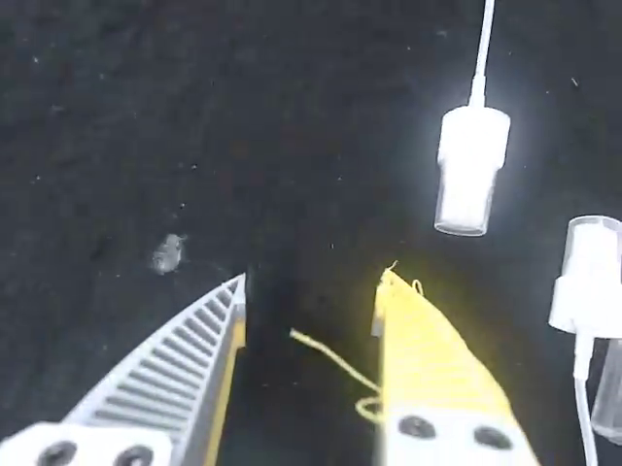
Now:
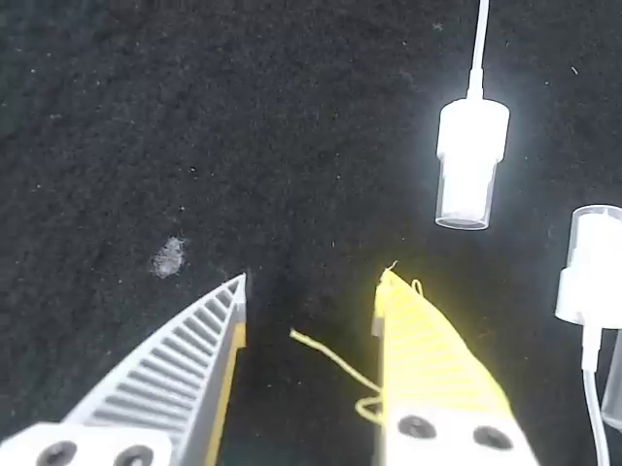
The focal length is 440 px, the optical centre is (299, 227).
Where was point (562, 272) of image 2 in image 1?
[557, 280]
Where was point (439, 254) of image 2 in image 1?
[438, 259]
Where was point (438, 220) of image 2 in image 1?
[437, 226]
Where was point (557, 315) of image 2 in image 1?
[550, 323]
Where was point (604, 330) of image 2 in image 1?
[596, 339]
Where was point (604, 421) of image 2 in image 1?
[594, 430]
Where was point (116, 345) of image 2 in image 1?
[113, 340]
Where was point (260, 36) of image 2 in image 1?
[266, 35]
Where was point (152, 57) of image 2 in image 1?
[157, 52]
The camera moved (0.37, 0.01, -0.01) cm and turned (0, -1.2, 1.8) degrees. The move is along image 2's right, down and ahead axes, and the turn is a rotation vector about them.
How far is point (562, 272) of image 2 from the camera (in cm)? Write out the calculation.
Match in image 1: (557, 280)
Lens distortion: small
With the camera's turn undone = (557, 280) rotated by (0, 1.2, -1.8) degrees = (571, 272)
Shift in x = 571 - 562 = 9 px, too small to triangulate
Depth by eye ≈ 16.8 cm
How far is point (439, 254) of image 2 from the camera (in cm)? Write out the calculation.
Match in image 1: (438, 259)
Lens distortion: small
With the camera's turn undone = (438, 259) rotated by (0, 1.2, -1.8) degrees = (449, 255)
Shift in x = 449 - 439 = 10 px
Pixels from centre = 449 - 299 = 150 px
Depth = (focal length · move right - pixels from centre · move ahead) / shift = (440 · 0.37 - 150 · (-0.01)) / 10 = (162.8 - (-1.5)) / 10 = 164.3 / 10 = 16.4 cm
